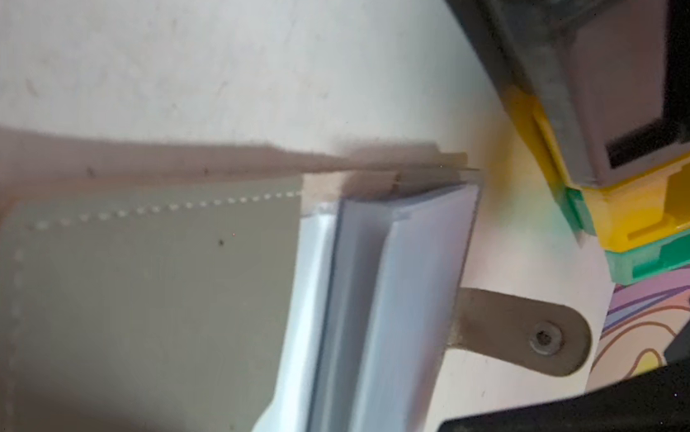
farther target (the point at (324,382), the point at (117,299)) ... point at (324,382)
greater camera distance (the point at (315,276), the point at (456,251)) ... point at (456,251)
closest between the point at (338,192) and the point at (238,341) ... point at (238,341)
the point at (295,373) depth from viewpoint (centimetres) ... 11.4
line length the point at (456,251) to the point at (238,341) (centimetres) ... 8.7
